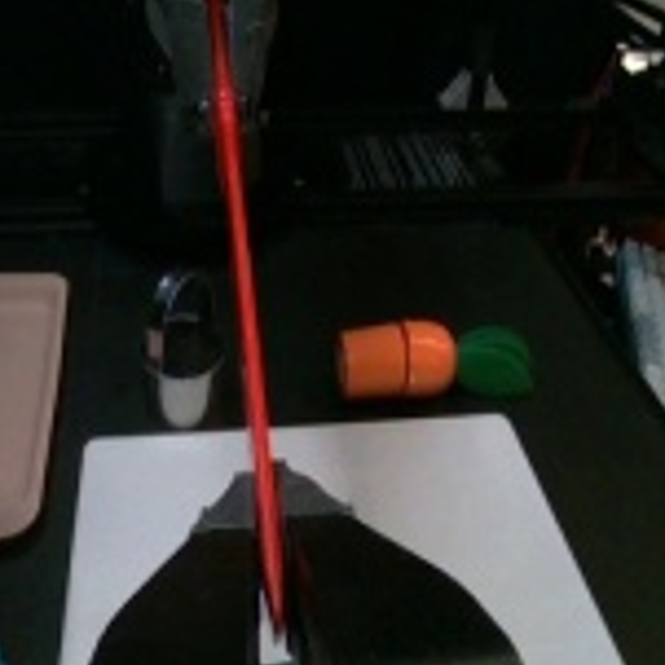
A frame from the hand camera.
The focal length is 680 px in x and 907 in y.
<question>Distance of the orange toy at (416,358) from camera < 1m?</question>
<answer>Yes.</answer>
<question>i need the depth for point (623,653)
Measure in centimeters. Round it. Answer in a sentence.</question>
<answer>The camera sees point (623,653) at a depth of 35cm.</answer>
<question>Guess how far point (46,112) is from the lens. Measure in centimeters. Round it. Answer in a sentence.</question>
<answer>From the lens, point (46,112) is about 73cm away.</answer>
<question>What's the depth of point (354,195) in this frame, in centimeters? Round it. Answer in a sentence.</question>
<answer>The estimated depth of point (354,195) from the camera is 64cm.</answer>
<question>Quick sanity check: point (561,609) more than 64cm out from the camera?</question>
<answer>No.</answer>
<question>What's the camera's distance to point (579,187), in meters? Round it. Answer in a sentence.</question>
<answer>Relative to the camera, point (579,187) sits at a depth of 0.67m.</answer>
